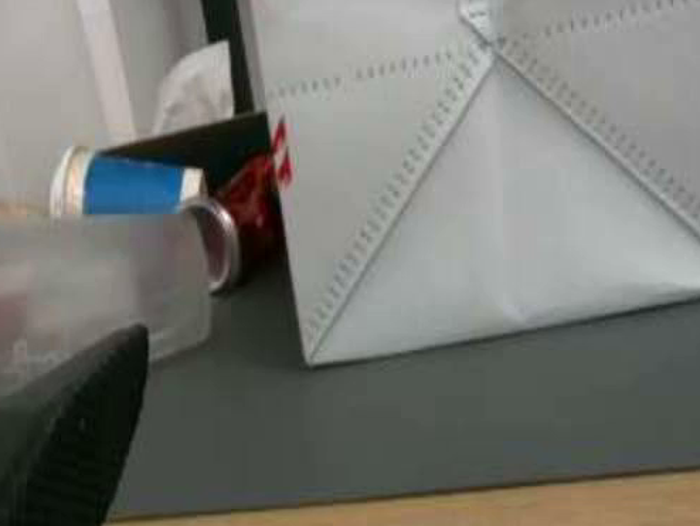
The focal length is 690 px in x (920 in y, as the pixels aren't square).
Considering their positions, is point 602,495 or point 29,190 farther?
point 29,190

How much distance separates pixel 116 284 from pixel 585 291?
218mm

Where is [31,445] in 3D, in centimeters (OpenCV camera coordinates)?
(-3.9, 1.7, 8.4)

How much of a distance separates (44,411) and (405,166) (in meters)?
0.210

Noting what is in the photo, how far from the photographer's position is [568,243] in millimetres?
278

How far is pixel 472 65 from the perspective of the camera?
27.7 centimetres

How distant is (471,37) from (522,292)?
0.080 metres

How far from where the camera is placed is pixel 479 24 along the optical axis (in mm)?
275

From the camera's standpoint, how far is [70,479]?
9.2 cm

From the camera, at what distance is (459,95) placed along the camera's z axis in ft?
0.914

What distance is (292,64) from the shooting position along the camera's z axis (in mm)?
284

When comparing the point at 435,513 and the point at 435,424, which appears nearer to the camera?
the point at 435,513

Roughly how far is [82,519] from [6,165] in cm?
93.7

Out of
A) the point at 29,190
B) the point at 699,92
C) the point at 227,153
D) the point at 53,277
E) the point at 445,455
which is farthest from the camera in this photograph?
the point at 29,190

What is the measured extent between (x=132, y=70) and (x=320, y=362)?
0.674 metres

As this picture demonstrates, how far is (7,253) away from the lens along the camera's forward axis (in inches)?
12.49

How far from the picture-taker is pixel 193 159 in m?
0.746

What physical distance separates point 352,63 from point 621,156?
11.1 cm

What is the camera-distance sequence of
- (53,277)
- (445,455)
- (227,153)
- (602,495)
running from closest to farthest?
1. (602,495)
2. (445,455)
3. (53,277)
4. (227,153)

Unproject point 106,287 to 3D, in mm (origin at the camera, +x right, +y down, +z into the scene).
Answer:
(-117, 9, 334)

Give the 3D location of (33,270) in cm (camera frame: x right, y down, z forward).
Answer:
(-14.5, 0.3, 31.9)

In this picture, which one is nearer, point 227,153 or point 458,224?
point 458,224

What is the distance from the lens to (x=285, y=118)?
0.287 metres
